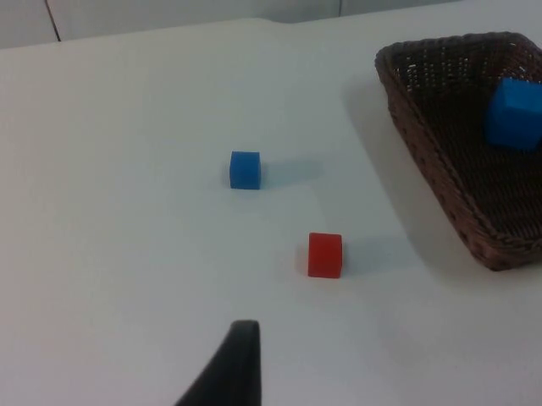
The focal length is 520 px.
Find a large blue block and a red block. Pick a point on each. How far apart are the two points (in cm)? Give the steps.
Large blue block: at (514, 112), depth ≈ 53.3 cm
Red block: at (324, 245), depth ≈ 45.5 cm
Gap in the image plane ≈ 23.9 cm
Depth gap = 53.3 − 45.5 = 7.8 cm
Distance = √(gap in the image plane² + depth gap²) = √(23.9² + 7.8²) = 25.1 cm
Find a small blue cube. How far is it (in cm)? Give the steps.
Location: (246, 172)
Edges: (245, 151), (245, 189)
Span in the image = 189 − 151 = 38 px
Physical span ≈ 3.8 cm
Distance from the camera = focal length × physical span ÷ span in the image = 520 × 3.8 ÷ 38 = 52.0 cm
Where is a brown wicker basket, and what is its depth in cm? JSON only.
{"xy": [439, 82], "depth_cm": 61.4}
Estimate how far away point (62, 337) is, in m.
0.42
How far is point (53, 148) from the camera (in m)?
0.57
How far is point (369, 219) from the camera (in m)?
0.51
